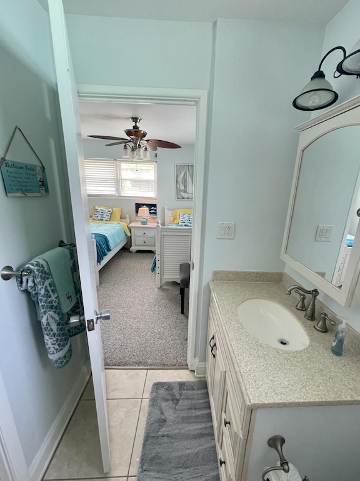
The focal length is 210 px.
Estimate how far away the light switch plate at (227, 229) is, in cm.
140.4
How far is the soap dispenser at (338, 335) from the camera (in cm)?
84.9
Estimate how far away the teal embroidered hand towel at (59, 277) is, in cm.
108.0
